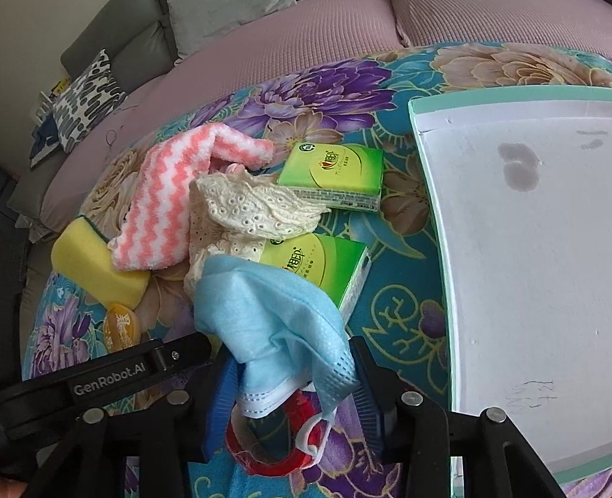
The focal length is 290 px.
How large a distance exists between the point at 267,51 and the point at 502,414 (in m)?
0.535

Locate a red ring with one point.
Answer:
(266, 462)

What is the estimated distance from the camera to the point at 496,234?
0.453ft

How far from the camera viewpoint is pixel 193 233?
0.210 m

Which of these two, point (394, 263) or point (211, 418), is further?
point (394, 263)

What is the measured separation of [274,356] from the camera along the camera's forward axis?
101mm

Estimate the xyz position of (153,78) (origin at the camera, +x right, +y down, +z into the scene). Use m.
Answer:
(-0.586, -0.684, 0.897)

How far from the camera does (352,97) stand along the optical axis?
0.246 metres

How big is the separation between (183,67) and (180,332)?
706mm

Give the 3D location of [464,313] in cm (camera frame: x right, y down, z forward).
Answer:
(8.0, 3.1, 12.8)

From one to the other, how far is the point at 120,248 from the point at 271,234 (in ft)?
0.430

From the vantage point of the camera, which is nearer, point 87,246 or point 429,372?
point 429,372

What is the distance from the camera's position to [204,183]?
15.5 cm

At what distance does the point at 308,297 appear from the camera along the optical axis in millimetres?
101

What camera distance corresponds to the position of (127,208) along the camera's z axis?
329 mm

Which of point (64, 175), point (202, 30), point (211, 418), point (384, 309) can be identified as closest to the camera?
point (211, 418)

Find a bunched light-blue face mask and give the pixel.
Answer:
[271, 310]

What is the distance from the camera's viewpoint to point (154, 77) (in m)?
0.894

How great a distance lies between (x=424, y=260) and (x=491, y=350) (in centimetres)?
6.2
